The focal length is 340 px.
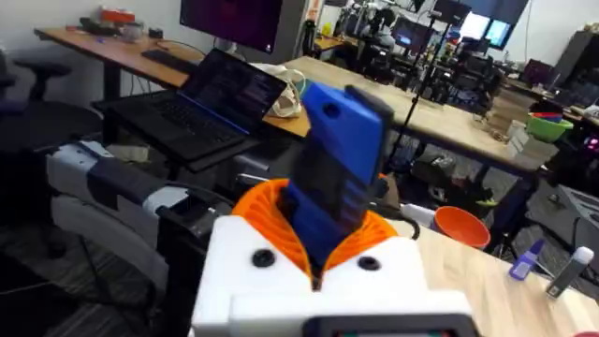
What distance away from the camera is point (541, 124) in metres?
1.93

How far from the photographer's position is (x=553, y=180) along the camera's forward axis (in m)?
3.68

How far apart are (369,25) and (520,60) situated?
3323 mm

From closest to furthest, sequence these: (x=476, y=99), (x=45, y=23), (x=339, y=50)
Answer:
(x=45, y=23), (x=339, y=50), (x=476, y=99)

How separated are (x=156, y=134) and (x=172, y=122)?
0.09 m

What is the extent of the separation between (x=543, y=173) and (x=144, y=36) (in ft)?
8.21

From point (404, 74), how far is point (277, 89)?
12.044 ft

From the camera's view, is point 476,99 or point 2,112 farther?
point 476,99

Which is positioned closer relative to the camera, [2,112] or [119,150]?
[2,112]

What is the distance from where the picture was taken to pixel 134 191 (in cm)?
39.8

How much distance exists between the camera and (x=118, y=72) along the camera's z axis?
2.23 meters

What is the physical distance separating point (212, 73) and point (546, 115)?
197.3 centimetres

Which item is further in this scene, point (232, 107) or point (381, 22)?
point (381, 22)

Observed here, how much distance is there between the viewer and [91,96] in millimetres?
2196

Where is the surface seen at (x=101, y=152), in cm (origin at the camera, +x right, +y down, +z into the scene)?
(-26.4, -1.5, 44.7)

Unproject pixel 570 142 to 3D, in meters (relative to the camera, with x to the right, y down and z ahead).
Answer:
(3.321, -0.258, 4.255)

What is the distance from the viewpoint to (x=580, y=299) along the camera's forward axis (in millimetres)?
786

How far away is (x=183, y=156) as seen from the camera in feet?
2.70

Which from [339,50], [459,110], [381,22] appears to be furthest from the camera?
[339,50]

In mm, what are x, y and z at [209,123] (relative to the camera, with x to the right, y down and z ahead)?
(-277, -118, 1003)

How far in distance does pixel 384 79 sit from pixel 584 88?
3496mm

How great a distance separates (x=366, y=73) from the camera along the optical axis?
2844 mm

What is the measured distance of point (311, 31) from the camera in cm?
320.8
